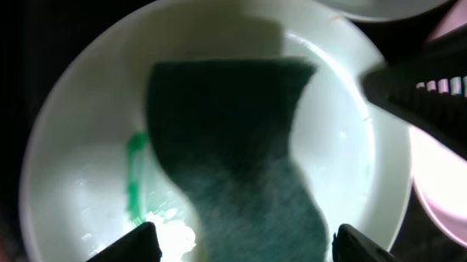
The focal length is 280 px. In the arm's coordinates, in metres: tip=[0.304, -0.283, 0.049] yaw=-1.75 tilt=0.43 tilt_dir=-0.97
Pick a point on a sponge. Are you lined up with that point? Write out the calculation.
Sponge: pixel (237, 158)
Spot straight below the gripper: (227, 213)
Gap right in the image ≈ 0.004 m
Gap up in the image ≈ 0.024 m
Image right, in the arm's axes = (cos(yaw), sin(yaw)) = (cos(-1.75), sin(-1.75)) = (-0.178, -0.984)
Image up, in the arm's axes = (-sin(yaw), cos(yaw)) = (0.984, -0.178)
Move = gap right × image right + gap up × image up = 0.004 × (-0.178, -0.984) + 0.024 × (0.984, -0.178) = (0.023, -0.008) m
Goal = tip + move = (0.304, -0.283) + (0.023, -0.008) = (0.327, -0.291) m
Distance to move = √(0.023² + (-0.008)²) = 0.024 m
Lined up (within 0.02 m)? 0.024 ≥ 0.02, so no
